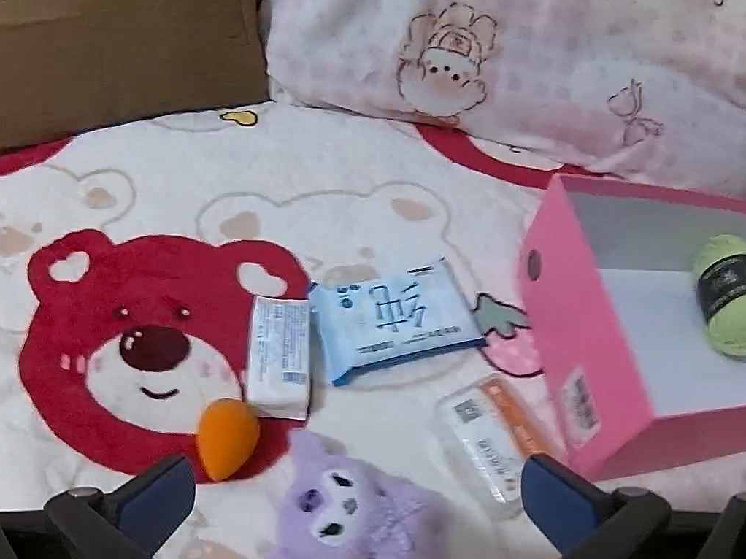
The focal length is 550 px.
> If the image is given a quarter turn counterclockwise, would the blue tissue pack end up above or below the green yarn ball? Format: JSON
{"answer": "below"}
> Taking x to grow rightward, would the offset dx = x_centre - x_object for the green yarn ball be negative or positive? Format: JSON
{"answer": "negative"}
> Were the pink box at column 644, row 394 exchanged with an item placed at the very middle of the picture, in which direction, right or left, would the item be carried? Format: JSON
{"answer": "right"}
